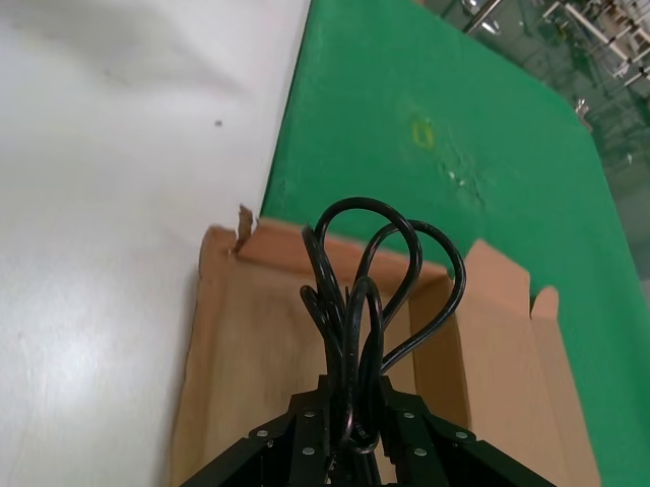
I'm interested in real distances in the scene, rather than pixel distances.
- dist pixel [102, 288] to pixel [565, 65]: 154 inches
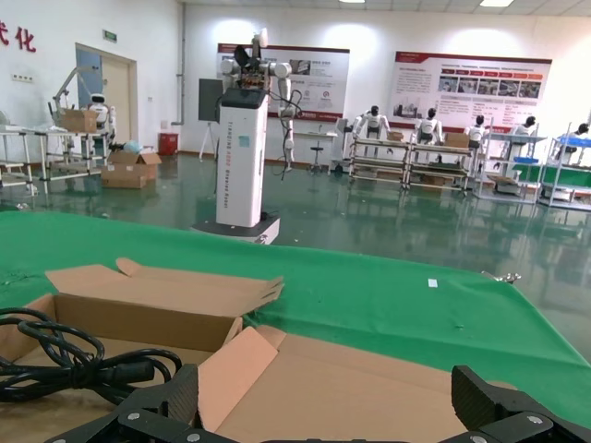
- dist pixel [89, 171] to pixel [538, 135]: 266 inches
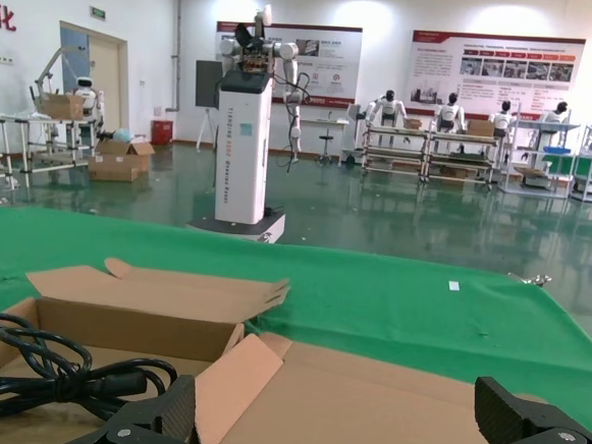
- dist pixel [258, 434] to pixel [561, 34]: 280 inches
